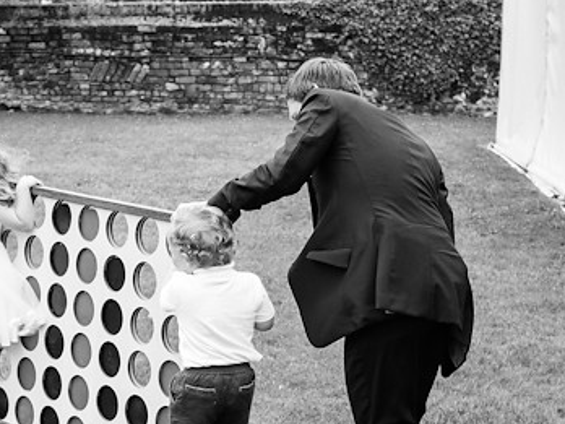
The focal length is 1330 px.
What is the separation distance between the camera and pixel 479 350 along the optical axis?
805 centimetres

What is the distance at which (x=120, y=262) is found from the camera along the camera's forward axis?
533 cm

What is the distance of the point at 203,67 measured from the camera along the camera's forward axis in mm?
20343

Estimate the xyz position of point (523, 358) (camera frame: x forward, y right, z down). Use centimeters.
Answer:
(792, 140, 86)

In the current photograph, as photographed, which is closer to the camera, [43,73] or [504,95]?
[504,95]

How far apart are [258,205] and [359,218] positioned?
1.20 ft

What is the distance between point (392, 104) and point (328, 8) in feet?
5.83

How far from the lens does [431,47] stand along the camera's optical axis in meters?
21.1

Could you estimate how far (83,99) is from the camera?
66.1 feet

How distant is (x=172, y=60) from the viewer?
2024 cm

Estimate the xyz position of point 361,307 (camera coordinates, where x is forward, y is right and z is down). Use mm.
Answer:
(4638, 270, 331)

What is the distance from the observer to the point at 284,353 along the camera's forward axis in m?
7.99

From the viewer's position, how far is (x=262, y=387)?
7.32 meters

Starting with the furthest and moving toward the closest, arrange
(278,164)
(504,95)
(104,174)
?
(504,95), (104,174), (278,164)

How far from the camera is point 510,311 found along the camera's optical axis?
29.4ft

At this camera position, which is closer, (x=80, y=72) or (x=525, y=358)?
(x=525, y=358)

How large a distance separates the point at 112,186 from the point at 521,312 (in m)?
5.39

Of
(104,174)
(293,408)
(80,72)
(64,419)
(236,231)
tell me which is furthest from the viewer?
(80,72)

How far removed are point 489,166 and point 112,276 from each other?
408 inches

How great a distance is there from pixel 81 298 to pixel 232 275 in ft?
3.14

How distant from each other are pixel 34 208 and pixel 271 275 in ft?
13.8

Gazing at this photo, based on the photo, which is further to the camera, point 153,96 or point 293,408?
point 153,96

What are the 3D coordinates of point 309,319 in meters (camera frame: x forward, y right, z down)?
(4.76, 0.09, 0.38)
